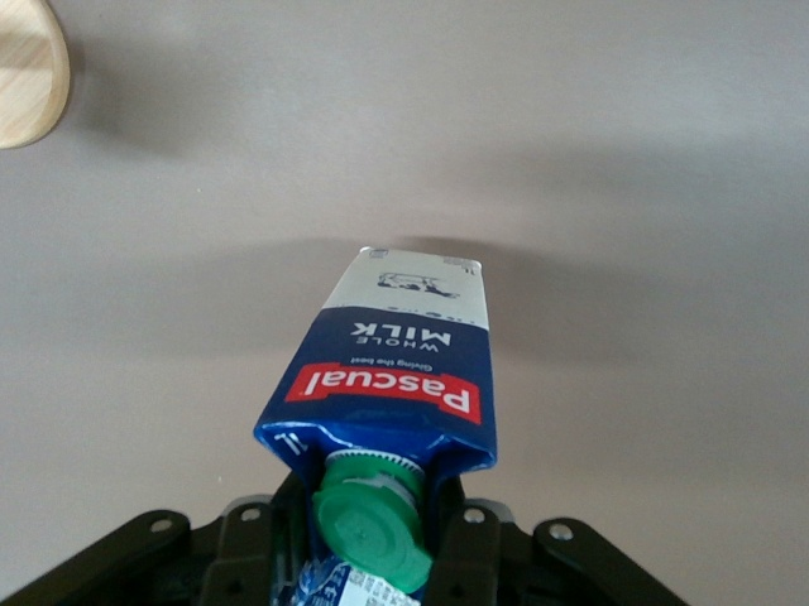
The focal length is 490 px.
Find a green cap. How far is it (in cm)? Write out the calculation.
Pixel: (372, 527)
Opposite edges: (361, 451), (376, 575)
Apparent span = sqrt((376 - 361)^2 + (575 - 451)^2) = 125 px
Real span: about 3.3 cm
Distance from the camera = focal length * real span / apparent span = 490 * 3.3 / 125 = 12.9 cm
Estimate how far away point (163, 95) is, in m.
0.351
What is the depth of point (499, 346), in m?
0.400
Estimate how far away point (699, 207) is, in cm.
35.6
